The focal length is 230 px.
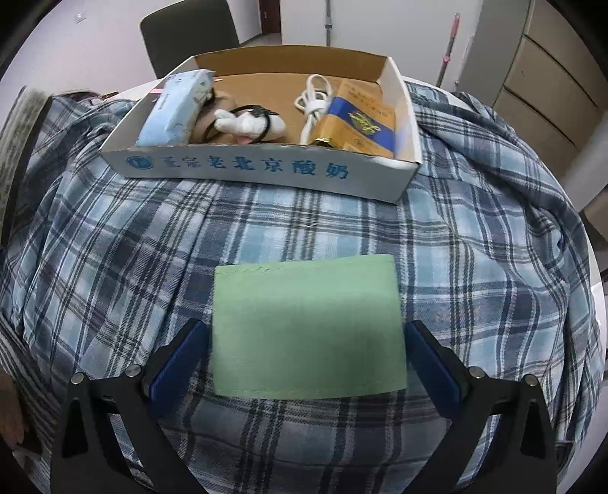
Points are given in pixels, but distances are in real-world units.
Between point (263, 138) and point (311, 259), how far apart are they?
89mm

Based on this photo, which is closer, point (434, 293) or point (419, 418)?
point (419, 418)

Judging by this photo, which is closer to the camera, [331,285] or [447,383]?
[447,383]

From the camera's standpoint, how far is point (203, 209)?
0.462ft

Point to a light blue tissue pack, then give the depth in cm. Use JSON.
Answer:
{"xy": [175, 108], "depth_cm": 12.4}

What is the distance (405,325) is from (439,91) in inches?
12.65

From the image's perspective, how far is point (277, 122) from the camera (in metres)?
0.147

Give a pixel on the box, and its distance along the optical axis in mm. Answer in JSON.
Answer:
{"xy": [266, 171], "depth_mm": 135}

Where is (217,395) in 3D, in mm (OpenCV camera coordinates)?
(-43, 72, 97)

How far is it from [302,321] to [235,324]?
0.033 m

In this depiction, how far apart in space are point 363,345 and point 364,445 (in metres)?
0.054

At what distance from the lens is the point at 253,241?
13.5 centimetres

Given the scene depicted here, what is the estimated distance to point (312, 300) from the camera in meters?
0.110

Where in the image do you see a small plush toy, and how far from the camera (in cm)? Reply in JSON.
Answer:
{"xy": [247, 124], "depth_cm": 14.2}

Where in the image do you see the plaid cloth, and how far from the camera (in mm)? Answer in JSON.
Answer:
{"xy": [475, 247], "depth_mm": 131}

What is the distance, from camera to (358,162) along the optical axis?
115mm

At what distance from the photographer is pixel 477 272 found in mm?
117

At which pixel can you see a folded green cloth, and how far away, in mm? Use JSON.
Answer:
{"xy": [308, 327], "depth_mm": 105}

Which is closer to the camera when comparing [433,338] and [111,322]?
[433,338]

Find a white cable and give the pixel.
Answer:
(314, 101)

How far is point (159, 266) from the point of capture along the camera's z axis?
0.125m

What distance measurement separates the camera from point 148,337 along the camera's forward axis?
108 mm

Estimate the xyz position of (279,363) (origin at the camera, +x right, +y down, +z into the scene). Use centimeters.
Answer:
(-1.1, 5.1, 9.9)
